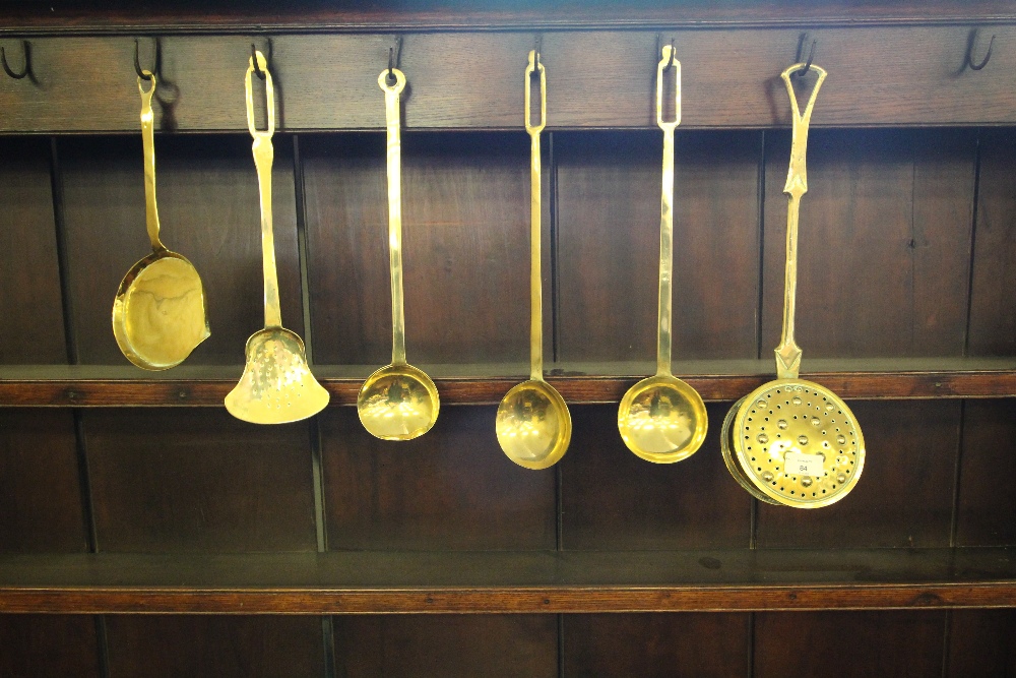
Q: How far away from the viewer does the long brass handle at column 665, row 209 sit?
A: 880 mm
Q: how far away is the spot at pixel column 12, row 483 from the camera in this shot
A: 1062 mm
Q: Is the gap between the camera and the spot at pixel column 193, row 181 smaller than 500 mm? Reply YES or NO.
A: NO
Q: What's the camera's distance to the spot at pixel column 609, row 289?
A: 1019 mm
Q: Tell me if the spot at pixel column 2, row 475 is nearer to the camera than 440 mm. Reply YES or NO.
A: NO
